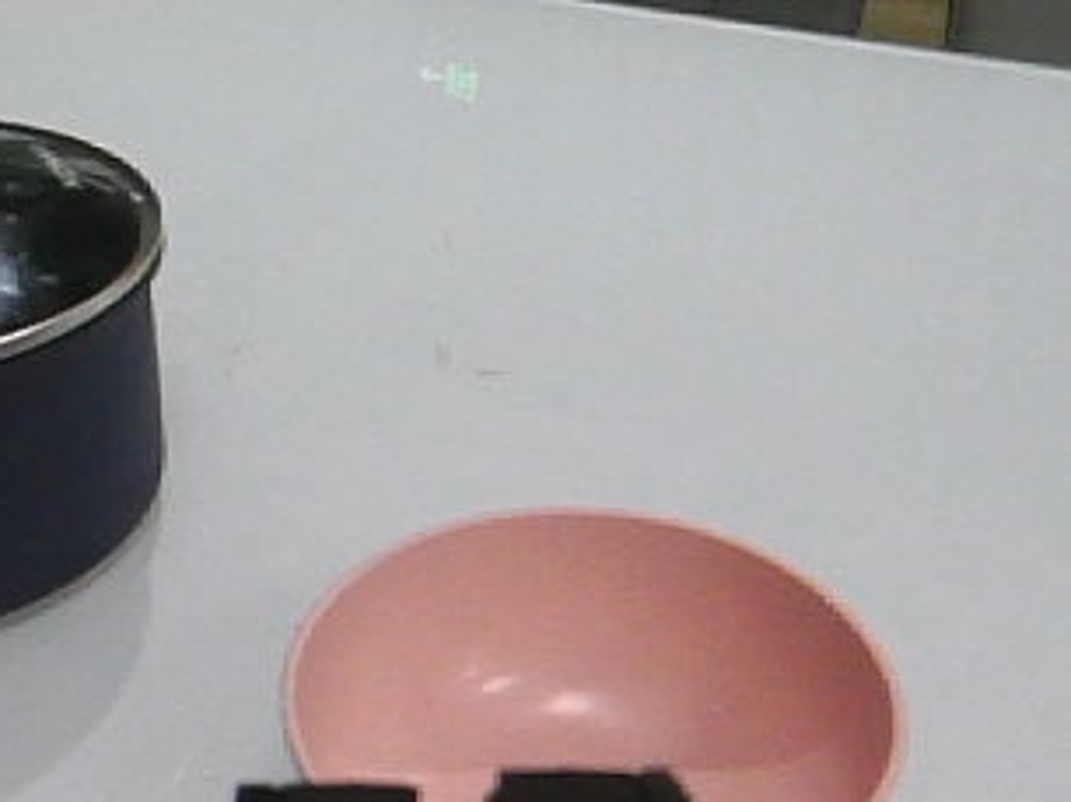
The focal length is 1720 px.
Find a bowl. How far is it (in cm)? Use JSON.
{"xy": [600, 691], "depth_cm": 43.7}
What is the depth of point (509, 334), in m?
0.628
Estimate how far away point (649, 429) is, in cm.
57.4
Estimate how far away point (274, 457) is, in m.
0.556
